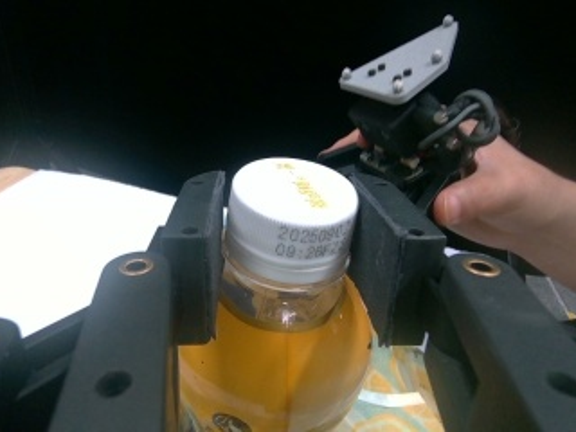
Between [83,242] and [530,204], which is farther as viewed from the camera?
[83,242]

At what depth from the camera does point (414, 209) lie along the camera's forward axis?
3.60 inches

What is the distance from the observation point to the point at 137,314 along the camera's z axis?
0.198 ft

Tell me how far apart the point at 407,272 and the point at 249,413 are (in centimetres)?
5.4

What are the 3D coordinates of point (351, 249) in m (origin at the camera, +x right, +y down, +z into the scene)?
(0.017, 0.009, 0.106)

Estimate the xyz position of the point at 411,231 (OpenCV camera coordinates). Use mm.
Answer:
(25, 3, 82)

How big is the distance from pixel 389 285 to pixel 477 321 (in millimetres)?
22

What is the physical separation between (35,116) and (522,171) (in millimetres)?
1445

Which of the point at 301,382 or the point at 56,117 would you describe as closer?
the point at 301,382

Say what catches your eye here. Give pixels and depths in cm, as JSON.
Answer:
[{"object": "white cap", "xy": [290, 211], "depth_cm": 8.9}]

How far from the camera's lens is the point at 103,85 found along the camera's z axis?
1133 mm

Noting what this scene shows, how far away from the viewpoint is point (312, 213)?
0.297ft

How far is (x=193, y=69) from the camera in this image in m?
1.01

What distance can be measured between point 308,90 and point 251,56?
165 mm

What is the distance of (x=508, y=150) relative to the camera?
26.2 centimetres

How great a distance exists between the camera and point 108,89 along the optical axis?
3.711 feet

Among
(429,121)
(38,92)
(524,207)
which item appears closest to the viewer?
(429,121)

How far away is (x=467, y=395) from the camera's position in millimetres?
68
